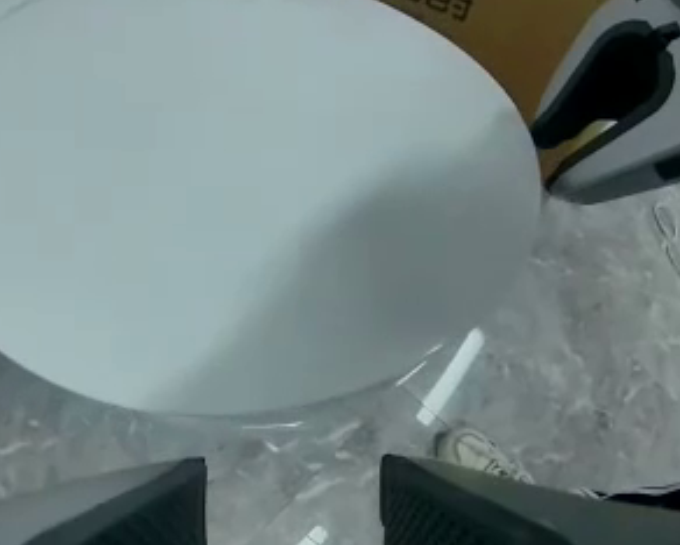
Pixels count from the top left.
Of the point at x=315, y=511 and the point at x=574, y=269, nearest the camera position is the point at x=315, y=511.
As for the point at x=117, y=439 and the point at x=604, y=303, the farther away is the point at x=604, y=303.
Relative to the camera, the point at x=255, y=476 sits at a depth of 47.4 centimeters.
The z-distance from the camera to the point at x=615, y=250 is 81.7 centimeters.
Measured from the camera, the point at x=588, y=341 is 67.2 centimeters away.
